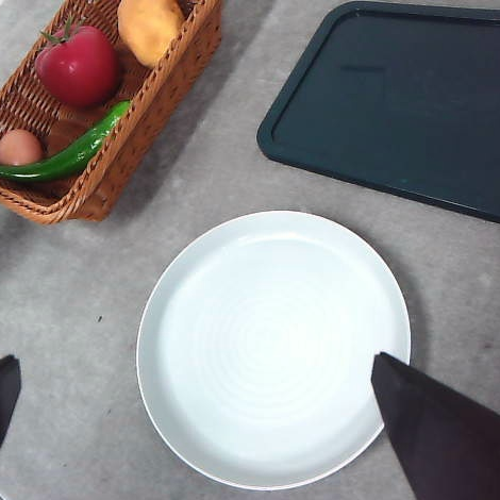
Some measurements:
**In the camera's view, would moving the gripper a little to the right bring it sideways nearer to the green chili pepper located at column 65, row 159?
[A] yes
[B] no**
B

**In this frame rotated by 180 degrees, is the small brownish egg located at column 18, row 147 to the left or right of the orange-yellow fruit located at column 150, row 26?
[A] right
[B] left**
A

**If you push the green chili pepper located at column 65, row 159 sideways from its right side, as seen from the camera, does it move away from the gripper or toward the gripper?
[A] away from the gripper
[B] toward the gripper**
A

**Which way would a fan aimed from the small brownish egg located at column 18, row 147 at the orange-yellow fruit located at column 150, row 26 push the air, left or right as seen by the camera?
[A] right
[B] left**
A

